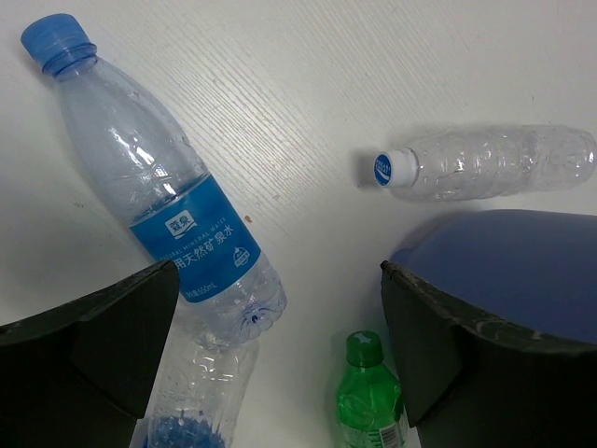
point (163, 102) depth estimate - 259 mm.
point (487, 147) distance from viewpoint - 308 mm.
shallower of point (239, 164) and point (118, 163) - Point (118, 163).
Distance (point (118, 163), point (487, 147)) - 285 mm.
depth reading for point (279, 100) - 285 mm.
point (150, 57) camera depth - 250 mm.
